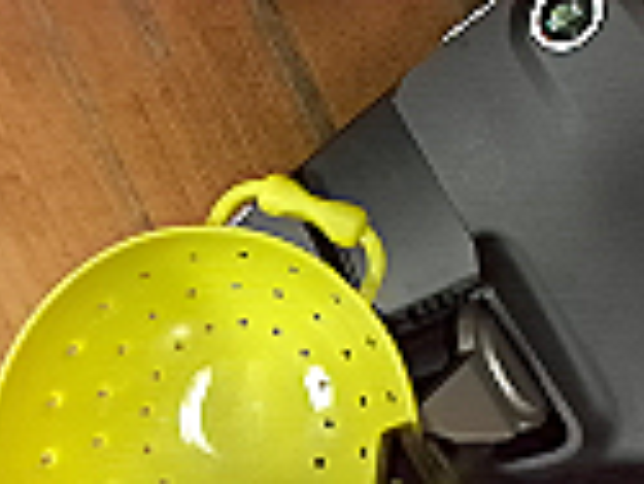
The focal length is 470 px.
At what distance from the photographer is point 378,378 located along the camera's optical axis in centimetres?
14.5

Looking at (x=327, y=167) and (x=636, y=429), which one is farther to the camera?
(x=327, y=167)

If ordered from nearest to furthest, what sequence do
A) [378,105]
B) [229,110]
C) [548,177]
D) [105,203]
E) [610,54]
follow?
1. [610,54]
2. [548,177]
3. [378,105]
4. [229,110]
5. [105,203]

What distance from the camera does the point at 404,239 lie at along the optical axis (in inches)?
21.73

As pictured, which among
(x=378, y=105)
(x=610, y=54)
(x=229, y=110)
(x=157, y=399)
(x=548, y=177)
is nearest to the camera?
(x=157, y=399)

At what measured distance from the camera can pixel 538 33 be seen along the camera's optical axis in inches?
15.22

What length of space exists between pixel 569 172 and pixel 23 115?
59.09 inches

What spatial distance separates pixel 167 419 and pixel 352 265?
1.489 feet

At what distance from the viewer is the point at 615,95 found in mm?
371

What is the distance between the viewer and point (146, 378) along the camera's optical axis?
0.15m

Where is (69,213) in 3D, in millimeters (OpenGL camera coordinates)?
(-748, 84, -1421)

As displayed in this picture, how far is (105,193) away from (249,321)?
1265 millimetres

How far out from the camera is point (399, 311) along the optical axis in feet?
1.91

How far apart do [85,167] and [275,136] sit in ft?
2.21

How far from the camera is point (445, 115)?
0.46 meters

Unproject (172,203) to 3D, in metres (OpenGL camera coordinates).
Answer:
(-0.360, 0.094, -1.146)

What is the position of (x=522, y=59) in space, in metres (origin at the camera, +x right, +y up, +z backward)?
(0.178, 0.162, -0.404)

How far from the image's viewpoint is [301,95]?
85.3cm

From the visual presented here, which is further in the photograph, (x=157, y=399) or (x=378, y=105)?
(x=378, y=105)

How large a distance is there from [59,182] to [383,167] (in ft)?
3.90

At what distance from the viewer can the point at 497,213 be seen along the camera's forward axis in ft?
1.45

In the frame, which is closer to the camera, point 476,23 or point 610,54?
point 610,54

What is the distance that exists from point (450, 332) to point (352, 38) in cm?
55.1
